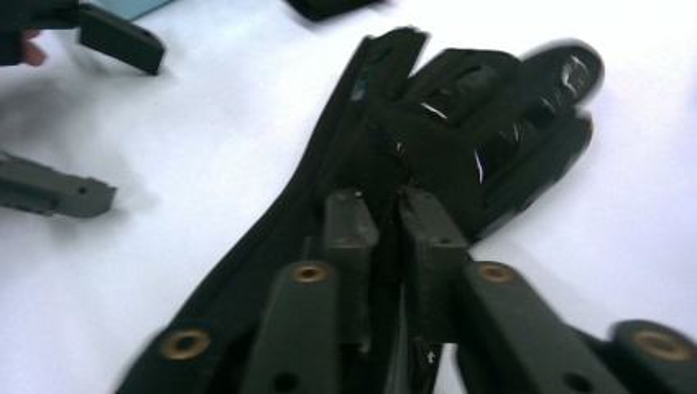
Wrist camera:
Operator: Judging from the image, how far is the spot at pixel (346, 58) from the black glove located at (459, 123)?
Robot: 10.2 cm
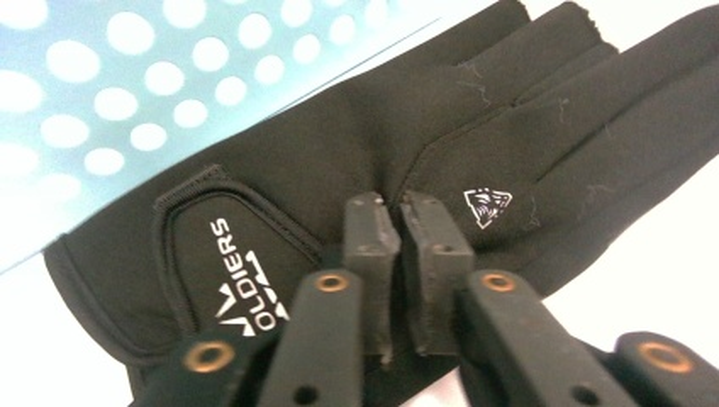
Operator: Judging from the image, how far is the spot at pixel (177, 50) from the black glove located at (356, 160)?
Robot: 5.9 cm
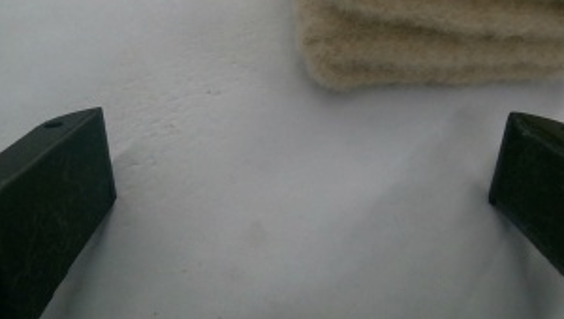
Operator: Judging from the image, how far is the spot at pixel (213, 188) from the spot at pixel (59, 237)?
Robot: 3.6 cm
